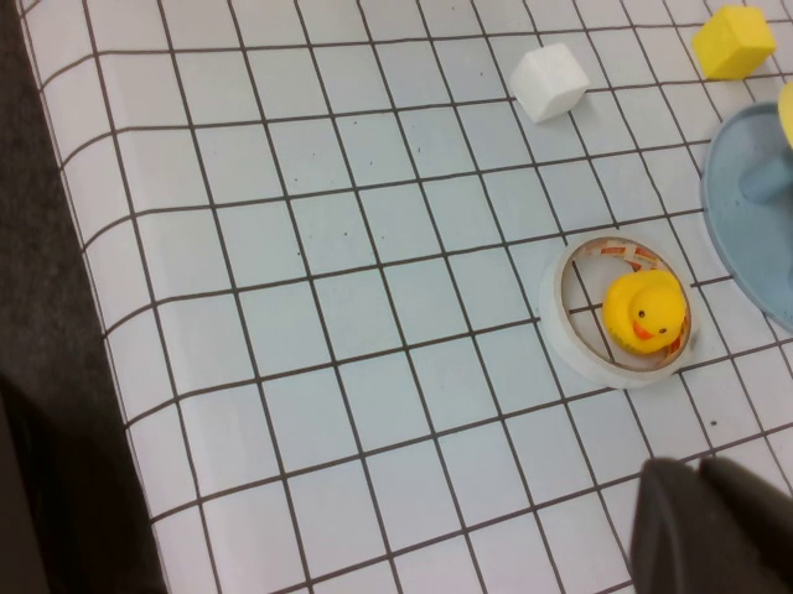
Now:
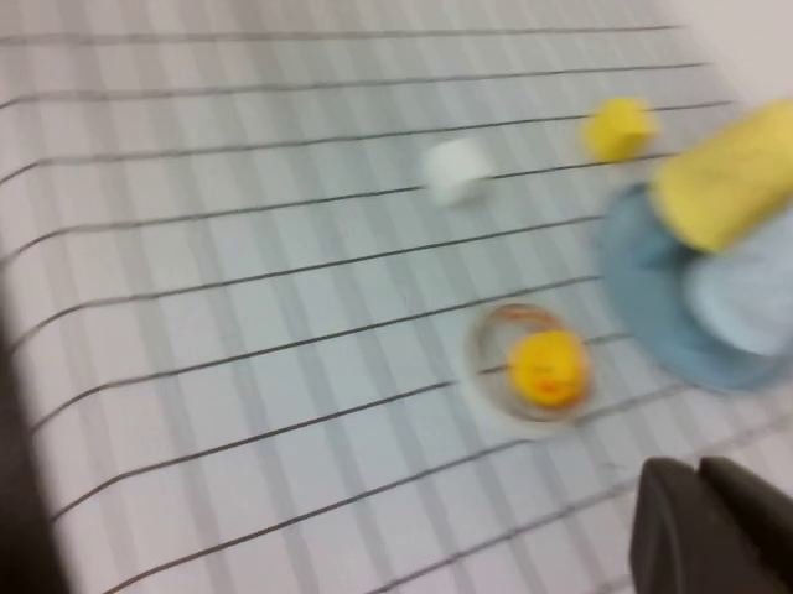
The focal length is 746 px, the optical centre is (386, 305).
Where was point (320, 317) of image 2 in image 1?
[388, 241]
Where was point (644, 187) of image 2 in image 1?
[759, 110]
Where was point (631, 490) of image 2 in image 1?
[731, 452]
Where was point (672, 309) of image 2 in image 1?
[785, 251]
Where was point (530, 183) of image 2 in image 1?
[630, 100]
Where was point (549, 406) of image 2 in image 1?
[645, 354]
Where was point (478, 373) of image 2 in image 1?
[565, 312]
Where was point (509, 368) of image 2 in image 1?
[600, 308]
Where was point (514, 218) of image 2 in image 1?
[610, 139]
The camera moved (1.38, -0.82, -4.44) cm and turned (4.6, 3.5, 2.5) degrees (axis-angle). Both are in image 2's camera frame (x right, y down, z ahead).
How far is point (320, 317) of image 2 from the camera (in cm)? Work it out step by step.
Same point in image 1: (388, 241)
Lens distortion: small
Corrected for the turn = (388, 241) rotated by (-4.6, -3.5, -2.5) degrees = (341, 302)
Shift in x = 341 − 320 = 21 px
Pixels from centre = 341 − 386 = -45 px
Depth = (focal length × move right − pixels from centre × move ahead) / shift = (746 × 1.38 − (-45) × (-4.44)) / 21 = (1029.48 − 199.8) / 21 = 829.68 / 21 = 39.5 cm
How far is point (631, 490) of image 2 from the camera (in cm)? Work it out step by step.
Same point in image 1: (731, 452)
Lens distortion: small
Corrected for the turn = (731, 452) rotated by (-4.6, -3.5, -2.5) degrees = (690, 496)
Shift in x = 690 − 631 = 59 px
Pixels from centre = 690 − 386 = 304 px
Depth = (focal length × move right − pixels from centre × move ahead) / shift = (746 × 1.38 − 304 × (-4.44)) / 59 = (1029.48 − (-1349.76)) / 59 = 2379.24 / 59 = 40.3 cm
